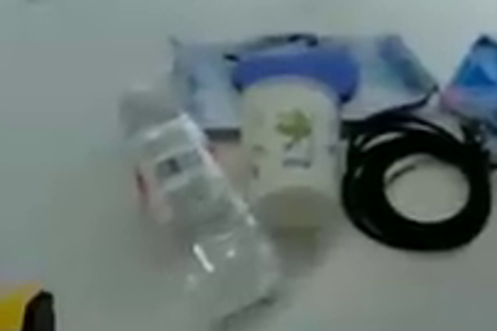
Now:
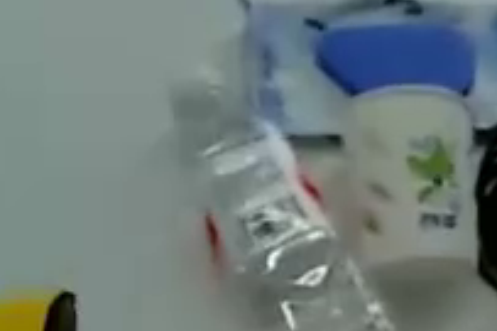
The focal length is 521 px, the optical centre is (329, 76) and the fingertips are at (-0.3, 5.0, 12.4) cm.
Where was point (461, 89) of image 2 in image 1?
[341, 92]
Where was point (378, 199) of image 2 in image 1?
[258, 156]
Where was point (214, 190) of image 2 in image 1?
[140, 153]
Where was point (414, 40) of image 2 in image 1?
[308, 63]
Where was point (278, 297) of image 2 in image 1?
[191, 243]
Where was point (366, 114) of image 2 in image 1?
[250, 99]
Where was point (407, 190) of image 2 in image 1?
[276, 145]
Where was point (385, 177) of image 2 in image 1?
[262, 140]
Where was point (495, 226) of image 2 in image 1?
[368, 190]
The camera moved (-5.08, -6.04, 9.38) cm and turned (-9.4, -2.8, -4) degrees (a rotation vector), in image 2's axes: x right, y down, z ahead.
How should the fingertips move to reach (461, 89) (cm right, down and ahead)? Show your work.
Match in image 1: (341, 92)
Lens distortion: small
Without the rotation = (341, 92) rotated by (9.4, 2.8, 4) degrees = (369, 8)
Disparity in x = 369 - 461 = -92 px
Pixels from centre = 369 - 329 = 40 px
Depth = (focal length * move right - pixels from centre * move ahead) / disparity = (521 * (-5.08) - 40 * 9.38) / (-92) = (-2646.68 - 375.2) / (-92) = -3021.88 / (-92) = 32.8 cm
Right of the camera: about 8.5 cm
Down from the camera: about 0.8 cm
Offset = (right, down, depth) - fingertips = (8.5, 0.8, 32.8) - (-0.3, 5.0, 12.4) = (8.8, -4.2, 20.4) cm
Would the fingertips close on that exact spot? no
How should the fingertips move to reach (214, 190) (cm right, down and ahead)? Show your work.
Match in image 1: (140, 153)
Lens distortion: noticeable, but triangulation still works here
Without the rotation = (140, 153) rotated by (9.4, 2.8, 4) degrees = (168, 54)
Disparity in y = 54 - 190 = -136 px
Pixels from centre = 54 - 76 = -22 px
Depth = (focal length * move down - pixels from centre * move ahead) / disparity = (521 * (-6.04) - (-22) * 9.38) / (-136) = (-3146.84 - (-206.36)) / (-136) = -2940.48 / (-136) = 21.6 cm
Right of the camera: about -4.9 cm
Down from the camera: about 4.8 cm
Offset = (right, down, depth) - fingertips = (-4.9, 4.8, 21.6) - (-0.3, 5.0, 12.4) = (-4.6, -0.2, 9.2) cm
Would the fingertips close on that exact spot? no
